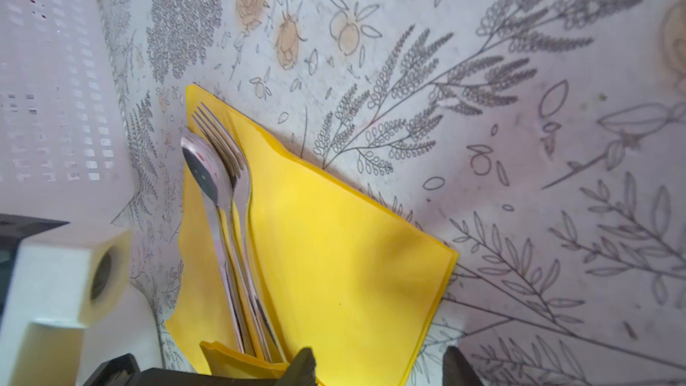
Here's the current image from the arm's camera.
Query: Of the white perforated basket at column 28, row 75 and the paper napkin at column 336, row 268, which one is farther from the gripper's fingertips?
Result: the white perforated basket
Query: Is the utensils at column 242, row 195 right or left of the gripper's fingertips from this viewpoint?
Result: left
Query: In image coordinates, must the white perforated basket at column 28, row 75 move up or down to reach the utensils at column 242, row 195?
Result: down
